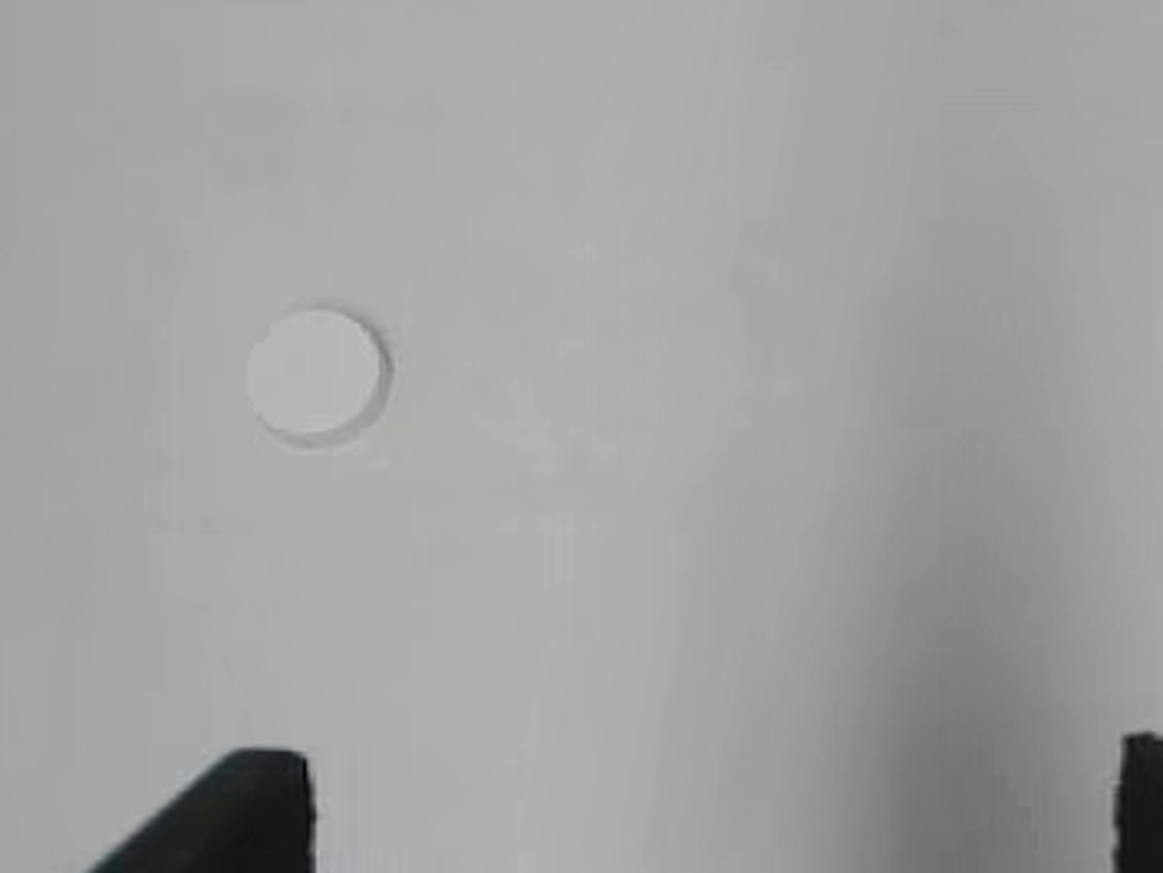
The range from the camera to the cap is 47.3 centimetres.
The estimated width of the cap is 4.3 centimetres.
